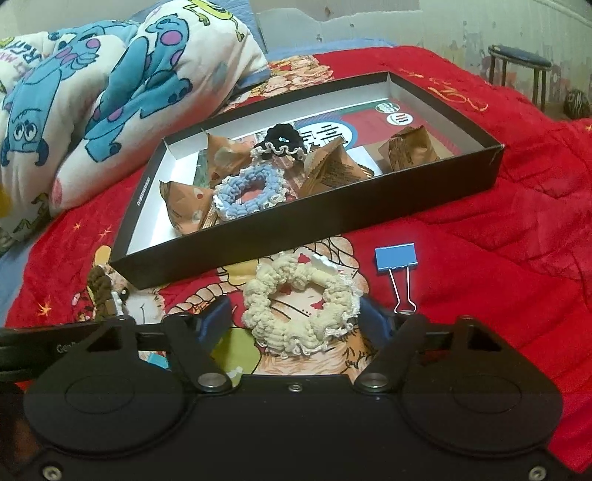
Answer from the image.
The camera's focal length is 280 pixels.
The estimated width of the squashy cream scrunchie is 6.0cm.
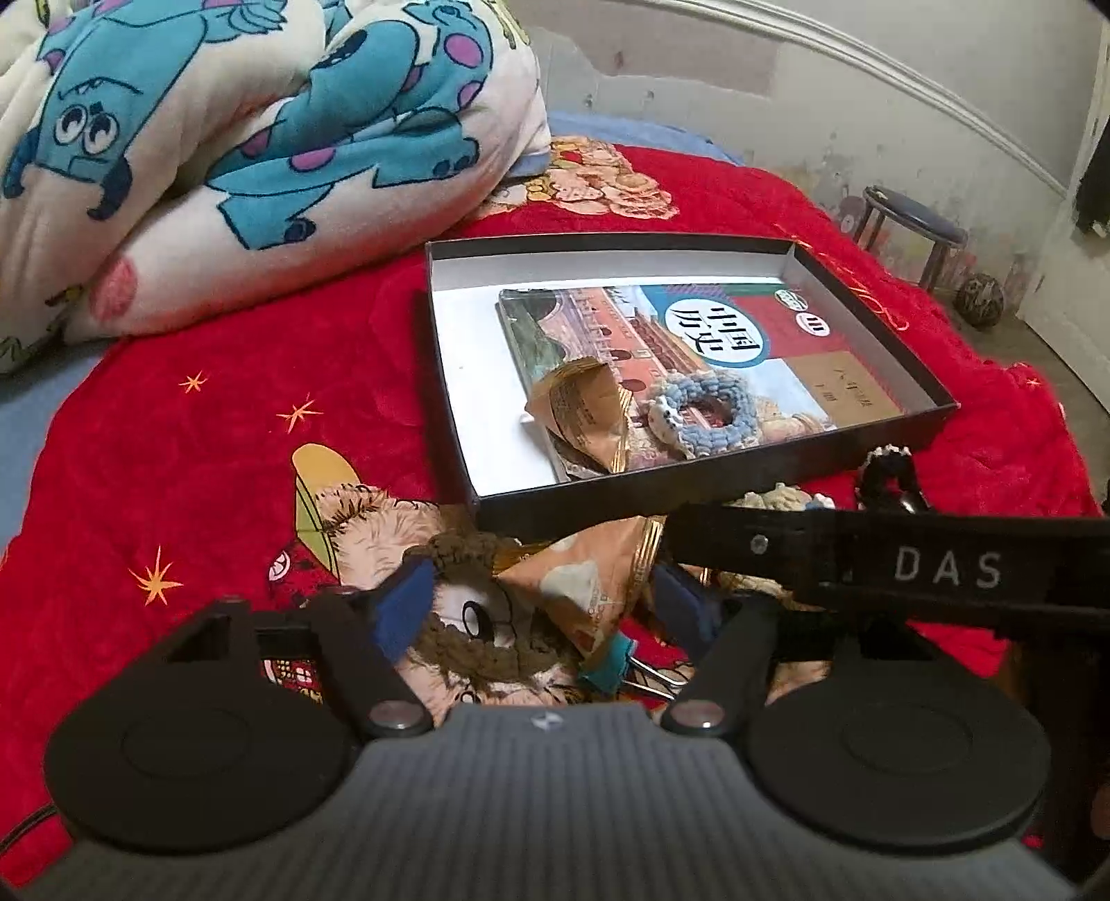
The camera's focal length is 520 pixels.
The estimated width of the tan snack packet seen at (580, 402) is 4.9cm.
